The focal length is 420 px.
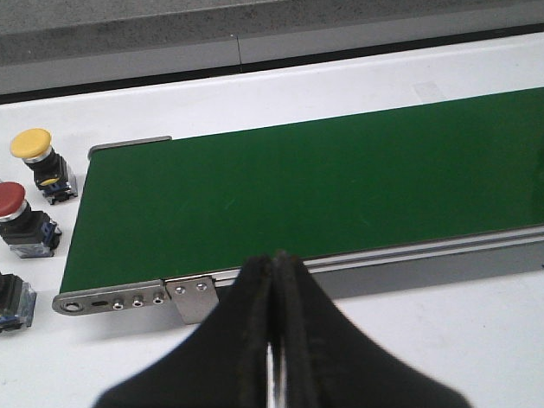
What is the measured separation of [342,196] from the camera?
34.2 cm

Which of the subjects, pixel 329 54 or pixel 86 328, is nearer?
pixel 86 328

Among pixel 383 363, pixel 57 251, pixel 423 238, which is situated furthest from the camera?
pixel 57 251

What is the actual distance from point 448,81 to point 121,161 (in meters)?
0.405

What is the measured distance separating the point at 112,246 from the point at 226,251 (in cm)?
8.8

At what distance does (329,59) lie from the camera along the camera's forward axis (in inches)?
22.87

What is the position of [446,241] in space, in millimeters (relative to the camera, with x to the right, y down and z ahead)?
(127, 27, 312)

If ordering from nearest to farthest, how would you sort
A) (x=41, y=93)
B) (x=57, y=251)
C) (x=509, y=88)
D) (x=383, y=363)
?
(x=383, y=363), (x=57, y=251), (x=509, y=88), (x=41, y=93)

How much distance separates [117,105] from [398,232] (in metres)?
0.404

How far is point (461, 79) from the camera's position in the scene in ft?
1.744

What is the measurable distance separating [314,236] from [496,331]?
0.160m

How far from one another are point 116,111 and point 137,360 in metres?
0.325

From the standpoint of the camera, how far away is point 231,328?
0.256 ft

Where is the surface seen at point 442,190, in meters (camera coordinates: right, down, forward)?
(0.135, -0.011, 0.337)

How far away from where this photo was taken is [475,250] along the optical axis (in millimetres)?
324

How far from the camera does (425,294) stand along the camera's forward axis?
0.359 meters

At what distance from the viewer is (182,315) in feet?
1.124

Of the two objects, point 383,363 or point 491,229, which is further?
point 491,229

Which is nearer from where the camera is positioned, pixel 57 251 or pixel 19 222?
pixel 19 222

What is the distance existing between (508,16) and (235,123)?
0.397 meters

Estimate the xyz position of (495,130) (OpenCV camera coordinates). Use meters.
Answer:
(0.196, -0.065, 0.374)

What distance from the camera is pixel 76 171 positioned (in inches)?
18.90

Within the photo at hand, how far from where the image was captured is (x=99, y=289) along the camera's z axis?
0.306 meters
